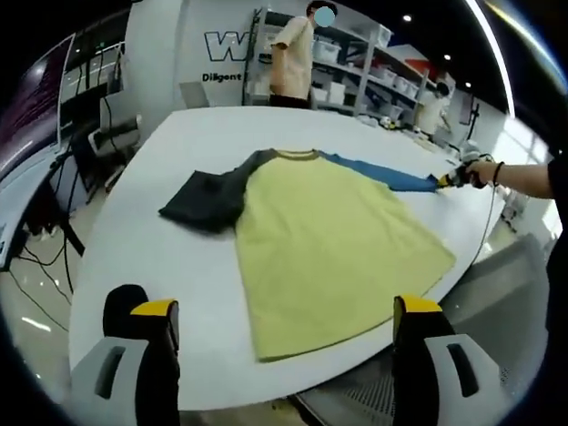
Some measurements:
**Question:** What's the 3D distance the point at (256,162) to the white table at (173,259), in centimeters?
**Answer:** 26.8

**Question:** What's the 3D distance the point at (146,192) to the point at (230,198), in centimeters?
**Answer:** 18.3

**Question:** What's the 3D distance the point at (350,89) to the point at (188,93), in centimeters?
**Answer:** 245.3

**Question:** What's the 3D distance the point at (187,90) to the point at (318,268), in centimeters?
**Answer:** 203.9

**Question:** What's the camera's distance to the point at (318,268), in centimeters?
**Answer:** 22.8

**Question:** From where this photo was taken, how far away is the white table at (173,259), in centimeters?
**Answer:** 21.0

